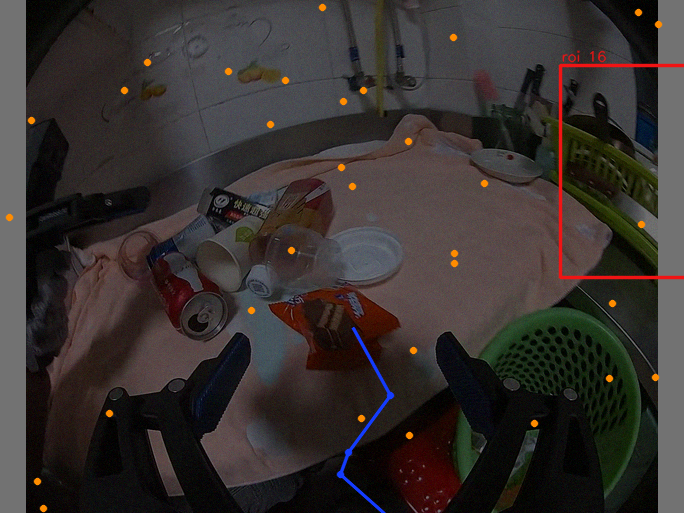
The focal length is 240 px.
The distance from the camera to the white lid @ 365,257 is 0.273 m.
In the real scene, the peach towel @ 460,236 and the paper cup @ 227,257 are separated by 0.286 m, point to point.
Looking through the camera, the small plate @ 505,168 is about 0.436 m away.
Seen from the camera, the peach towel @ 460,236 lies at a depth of 0.287 m.
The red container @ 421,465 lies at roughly 0.302 m from the camera.
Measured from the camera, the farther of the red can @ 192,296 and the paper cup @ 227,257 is the paper cup.
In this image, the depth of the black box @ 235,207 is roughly 0.313 m.
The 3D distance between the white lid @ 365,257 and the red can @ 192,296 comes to 0.187 m.
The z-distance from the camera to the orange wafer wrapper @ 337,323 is 0.168 m.
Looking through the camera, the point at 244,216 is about 0.315 m away.
